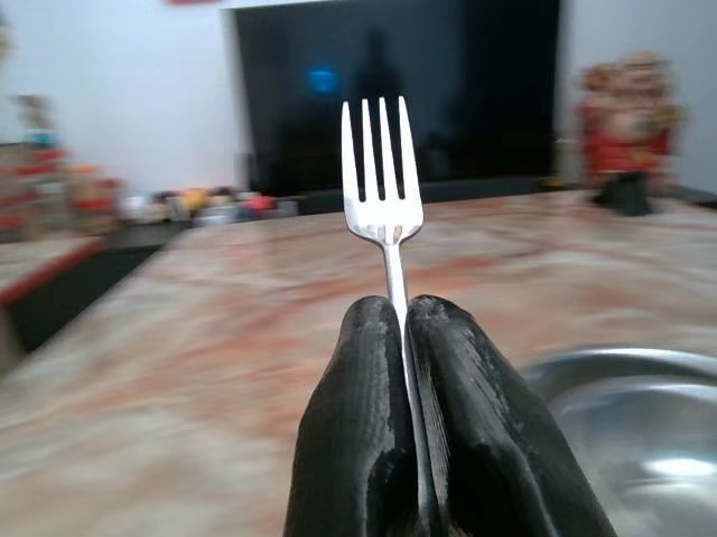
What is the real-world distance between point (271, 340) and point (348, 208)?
0.30 metres

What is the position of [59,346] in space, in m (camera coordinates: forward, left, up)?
(0.440, 0.289, -0.079)

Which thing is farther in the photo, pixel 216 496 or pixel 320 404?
pixel 216 496

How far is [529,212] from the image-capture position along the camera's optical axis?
2.694 ft

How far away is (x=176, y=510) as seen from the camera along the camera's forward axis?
24.4 centimetres

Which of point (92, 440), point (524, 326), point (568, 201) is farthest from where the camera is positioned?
point (568, 201)

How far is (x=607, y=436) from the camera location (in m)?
0.23

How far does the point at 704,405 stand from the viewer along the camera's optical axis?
0.23 meters

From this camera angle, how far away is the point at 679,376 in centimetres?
24.5

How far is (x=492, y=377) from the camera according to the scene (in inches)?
2.63

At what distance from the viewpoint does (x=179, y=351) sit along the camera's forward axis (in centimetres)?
40.8

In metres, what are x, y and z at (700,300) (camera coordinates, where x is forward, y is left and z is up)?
(0.420, -0.320, -0.032)

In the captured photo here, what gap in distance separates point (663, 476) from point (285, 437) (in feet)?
0.69

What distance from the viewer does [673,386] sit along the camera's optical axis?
242 mm

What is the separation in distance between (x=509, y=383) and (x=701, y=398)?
0.24 m

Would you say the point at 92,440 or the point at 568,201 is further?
the point at 568,201

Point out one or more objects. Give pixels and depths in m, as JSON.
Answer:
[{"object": "fork", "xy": [389, 170], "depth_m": 0.143}]

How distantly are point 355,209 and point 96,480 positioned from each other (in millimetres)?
251
